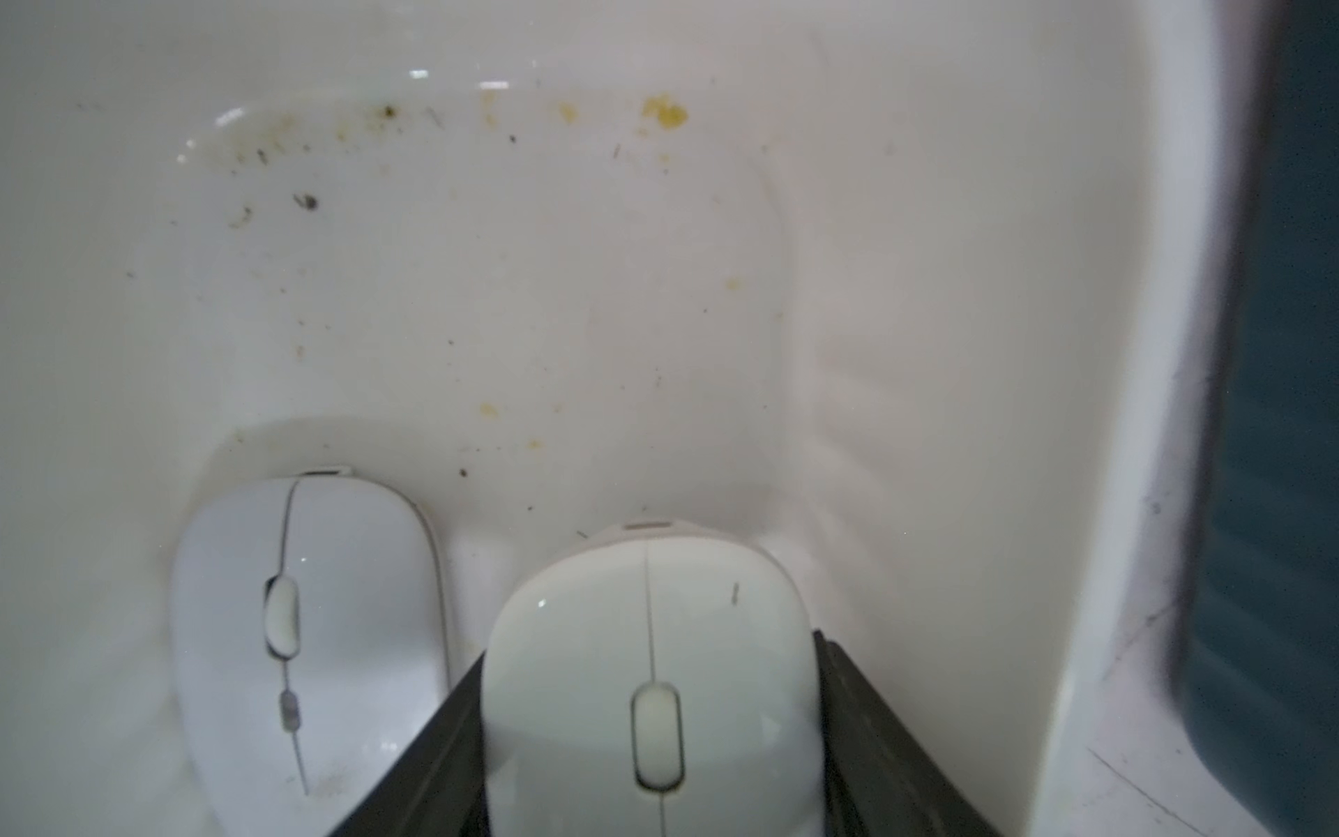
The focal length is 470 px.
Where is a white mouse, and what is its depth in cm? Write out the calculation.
Location: (653, 722)
Edge pixels: (482, 680), (817, 680)
Size in the image = 817 - 482 = 335 px
Actual size ≈ 5.3 cm
Depth = focal length · actual size / size in the image = 470 · 5.3 / 335 = 7.4 cm
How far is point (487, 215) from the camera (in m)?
0.095
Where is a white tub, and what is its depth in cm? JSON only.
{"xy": [816, 321], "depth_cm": 10.3}
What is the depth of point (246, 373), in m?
0.099
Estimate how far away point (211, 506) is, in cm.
9.5
